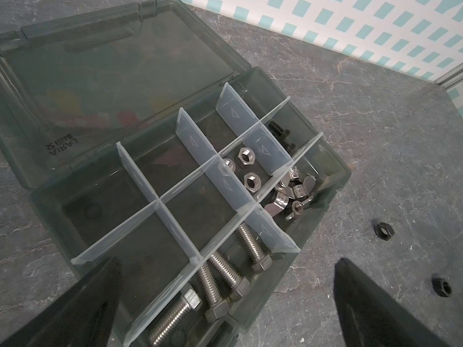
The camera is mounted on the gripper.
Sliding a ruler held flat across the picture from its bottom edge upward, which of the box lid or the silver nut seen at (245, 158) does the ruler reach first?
The silver nut
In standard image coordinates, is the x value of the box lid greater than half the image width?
No
